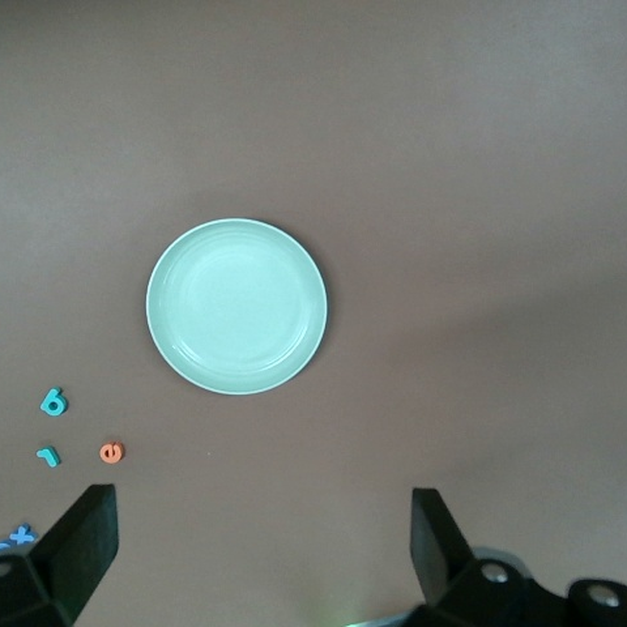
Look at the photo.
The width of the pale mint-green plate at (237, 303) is 0.198 meters.
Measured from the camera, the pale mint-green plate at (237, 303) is 0.574 meters away.
